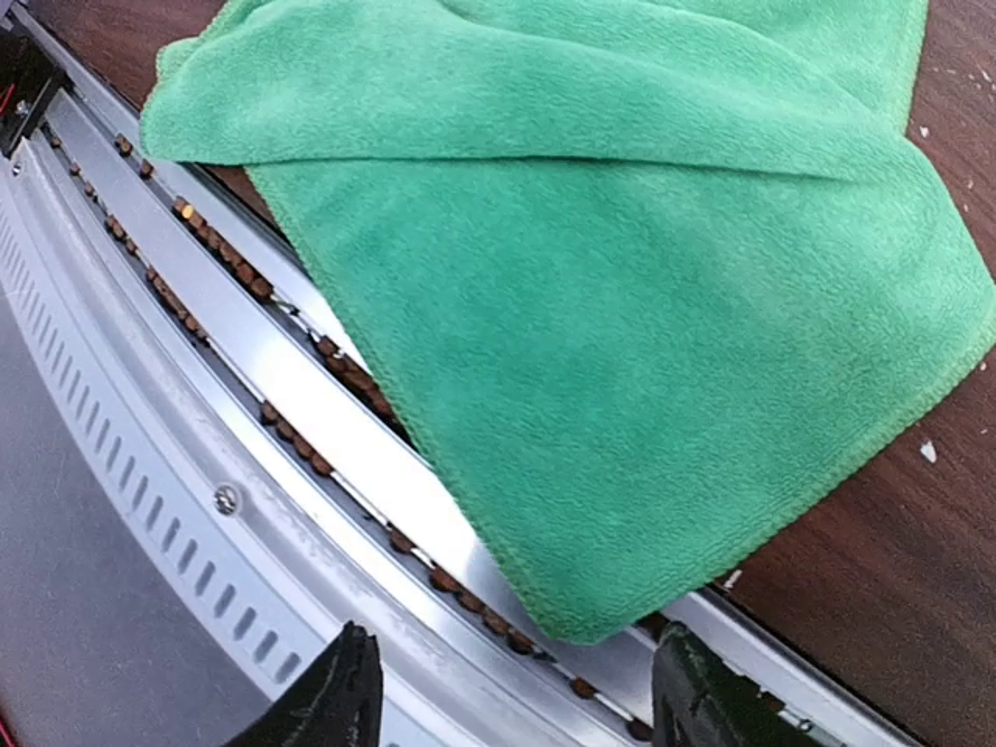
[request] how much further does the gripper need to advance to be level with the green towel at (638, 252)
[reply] About 78 mm along the axis.
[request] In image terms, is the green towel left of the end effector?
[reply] No
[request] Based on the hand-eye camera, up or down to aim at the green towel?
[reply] It's up.
